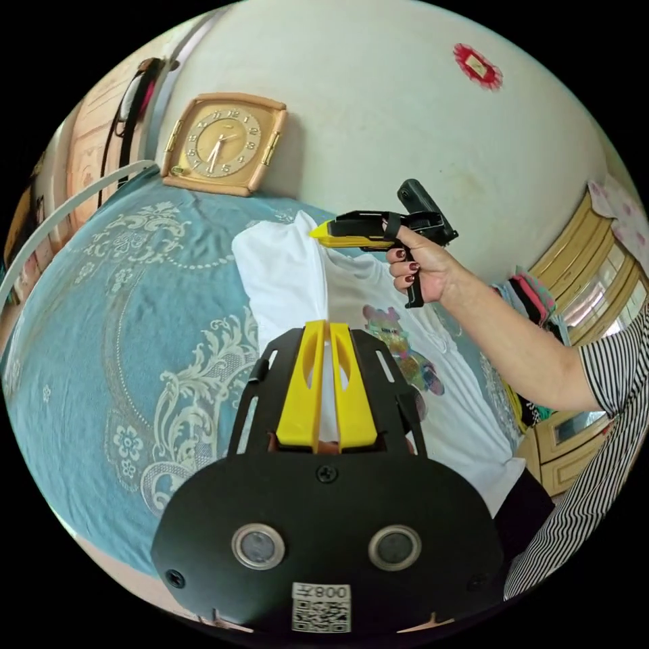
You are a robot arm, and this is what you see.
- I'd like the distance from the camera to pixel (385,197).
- 89.0 cm.
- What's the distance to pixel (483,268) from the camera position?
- 137.1 cm.
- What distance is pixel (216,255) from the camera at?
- 42.1 cm.
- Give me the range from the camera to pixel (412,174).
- 76.2 cm.
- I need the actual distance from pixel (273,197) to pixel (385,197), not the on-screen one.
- 61.2 cm.
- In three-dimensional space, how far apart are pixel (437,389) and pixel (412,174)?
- 106.3 cm.
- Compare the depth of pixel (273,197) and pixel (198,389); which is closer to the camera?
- Pixel (198,389).
